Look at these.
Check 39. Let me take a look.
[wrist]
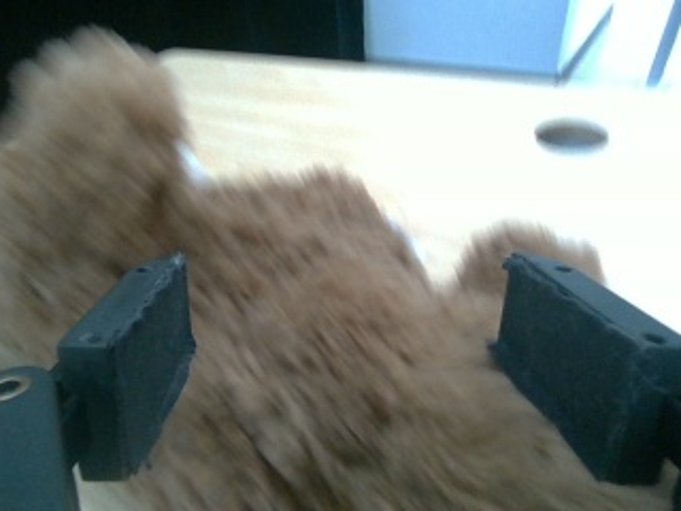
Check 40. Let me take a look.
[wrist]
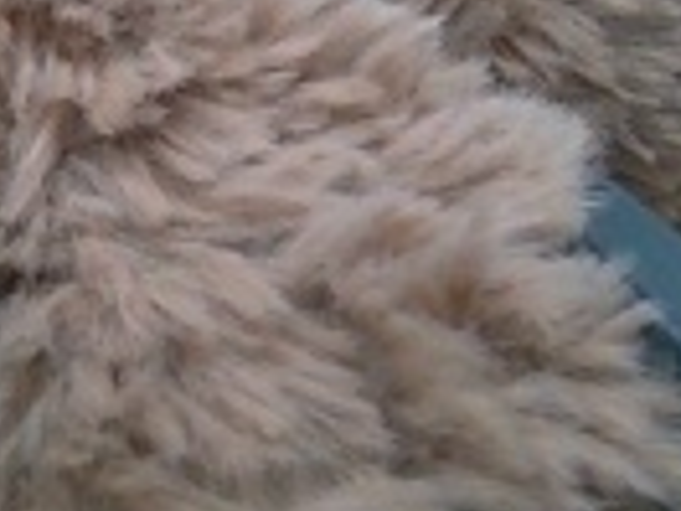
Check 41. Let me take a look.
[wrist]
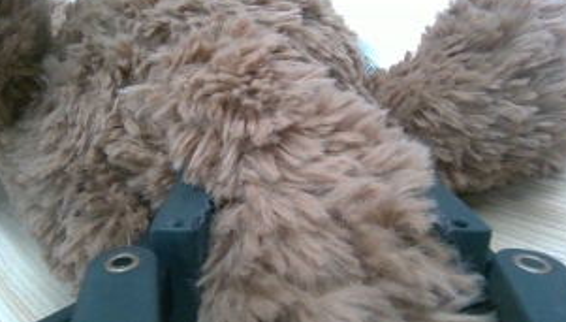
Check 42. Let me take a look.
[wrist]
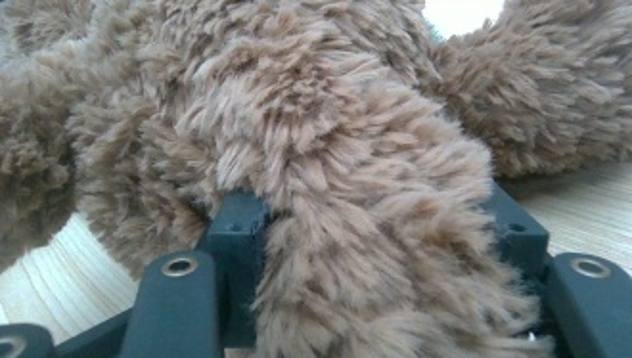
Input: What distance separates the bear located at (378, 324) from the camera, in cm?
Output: about 6.7 centimeters
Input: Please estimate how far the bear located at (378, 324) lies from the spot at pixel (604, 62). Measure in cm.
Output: about 11.4 centimeters
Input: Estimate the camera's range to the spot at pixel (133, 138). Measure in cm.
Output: about 9.4 centimeters
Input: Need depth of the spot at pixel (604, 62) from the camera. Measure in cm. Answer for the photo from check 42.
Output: about 12.4 centimeters
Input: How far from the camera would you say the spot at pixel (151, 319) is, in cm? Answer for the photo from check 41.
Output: about 5.4 centimeters
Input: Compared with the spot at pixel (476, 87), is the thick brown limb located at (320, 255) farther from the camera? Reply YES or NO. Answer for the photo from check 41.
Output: NO
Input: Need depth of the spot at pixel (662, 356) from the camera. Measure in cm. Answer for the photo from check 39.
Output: about 7.1 centimeters
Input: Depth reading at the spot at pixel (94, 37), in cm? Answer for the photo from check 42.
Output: about 10.1 centimeters
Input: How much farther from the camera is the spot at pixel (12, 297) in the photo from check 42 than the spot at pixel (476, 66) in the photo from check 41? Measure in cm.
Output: 8.9 centimeters
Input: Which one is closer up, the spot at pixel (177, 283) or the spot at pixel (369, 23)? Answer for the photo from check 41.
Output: the spot at pixel (177, 283)
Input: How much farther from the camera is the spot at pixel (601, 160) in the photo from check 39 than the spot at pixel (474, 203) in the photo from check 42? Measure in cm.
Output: 25.6 centimeters
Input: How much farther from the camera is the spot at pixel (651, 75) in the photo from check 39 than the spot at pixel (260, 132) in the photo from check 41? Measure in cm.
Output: 153.7 centimeters
